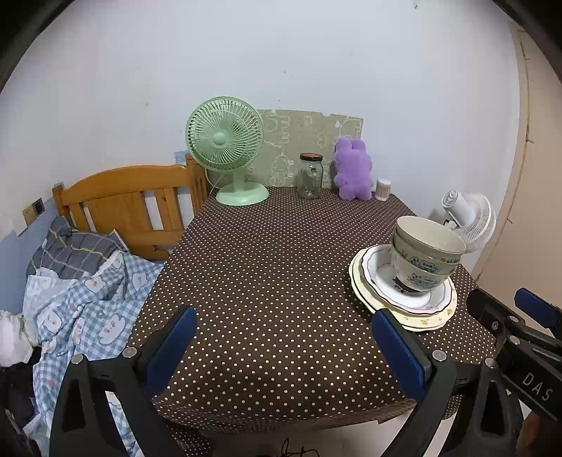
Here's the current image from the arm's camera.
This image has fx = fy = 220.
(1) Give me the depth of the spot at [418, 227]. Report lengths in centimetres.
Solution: about 32.0 centimetres
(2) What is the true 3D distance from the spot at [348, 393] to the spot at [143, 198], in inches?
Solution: about 36.5 inches
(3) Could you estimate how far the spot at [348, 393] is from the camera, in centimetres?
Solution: about 21.0 centimetres
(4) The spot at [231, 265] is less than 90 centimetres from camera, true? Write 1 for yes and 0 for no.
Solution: 1
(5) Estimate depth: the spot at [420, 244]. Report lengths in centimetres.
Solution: about 24.4 centimetres
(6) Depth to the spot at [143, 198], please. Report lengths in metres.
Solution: about 0.745 metres
